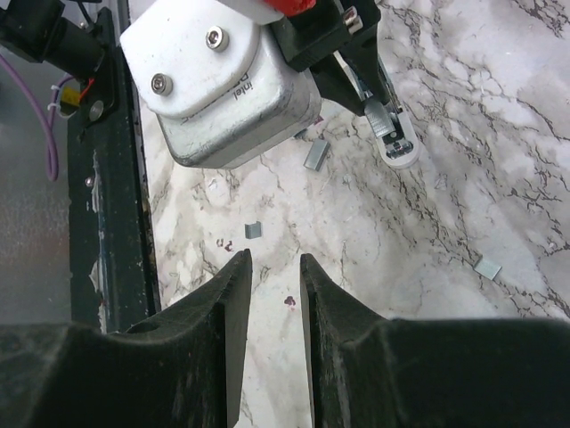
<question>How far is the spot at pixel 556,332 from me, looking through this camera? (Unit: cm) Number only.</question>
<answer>3.4</answer>
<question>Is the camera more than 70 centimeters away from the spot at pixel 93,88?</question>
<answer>no</answer>
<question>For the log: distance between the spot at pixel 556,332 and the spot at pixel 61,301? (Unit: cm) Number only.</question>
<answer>50.3</answer>
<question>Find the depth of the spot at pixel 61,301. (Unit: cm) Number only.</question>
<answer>42.3</answer>
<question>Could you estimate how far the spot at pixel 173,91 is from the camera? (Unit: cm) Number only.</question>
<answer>9.1</answer>
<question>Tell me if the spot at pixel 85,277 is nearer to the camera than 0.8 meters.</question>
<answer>yes</answer>
